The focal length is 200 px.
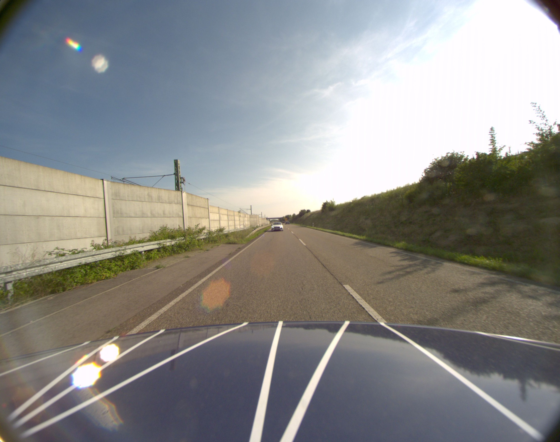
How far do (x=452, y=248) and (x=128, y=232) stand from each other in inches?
664

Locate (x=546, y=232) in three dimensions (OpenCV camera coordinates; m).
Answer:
(8.97, 0.33, 6.64)

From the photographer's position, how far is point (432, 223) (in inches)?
472

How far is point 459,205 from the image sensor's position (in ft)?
38.3

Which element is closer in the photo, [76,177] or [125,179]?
[76,177]

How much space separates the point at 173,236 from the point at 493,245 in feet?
46.9

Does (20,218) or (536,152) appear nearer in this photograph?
(20,218)

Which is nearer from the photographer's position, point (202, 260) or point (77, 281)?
point (77, 281)

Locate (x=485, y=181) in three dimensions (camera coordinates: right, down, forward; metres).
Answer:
(11.02, -2.24, 10.60)

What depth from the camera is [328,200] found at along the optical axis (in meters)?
55.1

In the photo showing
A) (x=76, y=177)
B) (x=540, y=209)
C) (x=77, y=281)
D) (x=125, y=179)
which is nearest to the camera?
(x=77, y=281)

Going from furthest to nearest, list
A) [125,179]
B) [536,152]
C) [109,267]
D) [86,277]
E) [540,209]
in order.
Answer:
[125,179]
[536,152]
[540,209]
[109,267]
[86,277]

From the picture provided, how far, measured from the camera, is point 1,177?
6652 mm

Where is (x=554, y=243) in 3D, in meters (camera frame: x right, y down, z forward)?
(8.60, 0.63, 6.17)

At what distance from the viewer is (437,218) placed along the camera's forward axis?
12076 mm

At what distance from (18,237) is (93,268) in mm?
4124

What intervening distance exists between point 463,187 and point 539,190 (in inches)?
177

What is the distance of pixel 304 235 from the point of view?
18.9 metres

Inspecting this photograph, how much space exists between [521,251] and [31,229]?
17.5 m

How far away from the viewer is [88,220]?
31.2 ft

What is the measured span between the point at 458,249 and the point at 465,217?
3.03 metres

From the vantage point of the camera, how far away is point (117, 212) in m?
11.1

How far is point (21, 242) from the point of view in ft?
23.1
